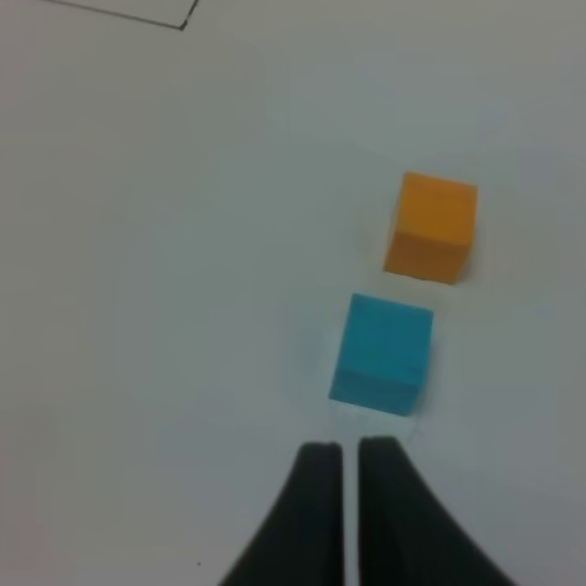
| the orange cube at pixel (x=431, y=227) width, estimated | 41 mm |
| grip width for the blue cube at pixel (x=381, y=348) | 40 mm |
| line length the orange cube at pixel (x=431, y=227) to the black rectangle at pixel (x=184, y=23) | 245 mm |
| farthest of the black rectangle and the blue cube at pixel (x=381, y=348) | the black rectangle |
